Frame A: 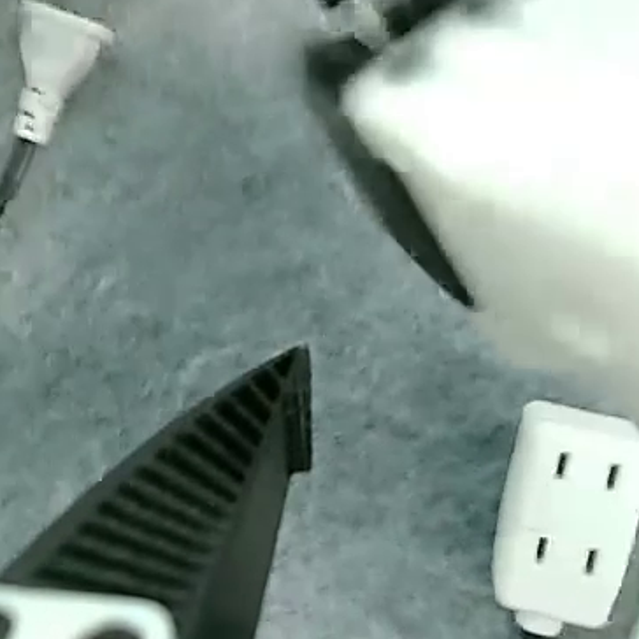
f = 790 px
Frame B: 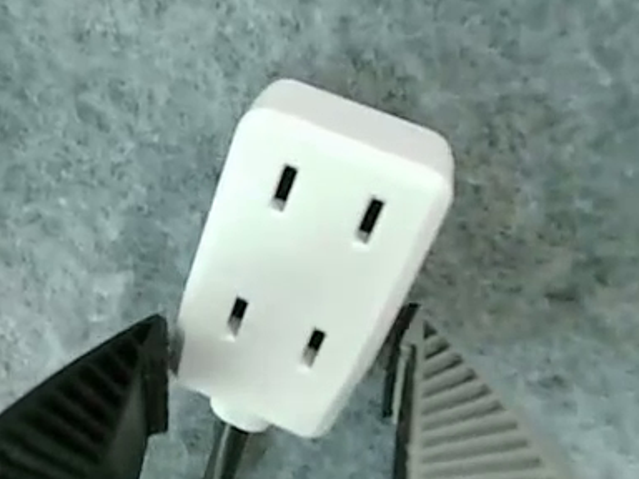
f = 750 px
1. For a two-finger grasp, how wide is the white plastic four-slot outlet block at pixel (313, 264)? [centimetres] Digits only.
3
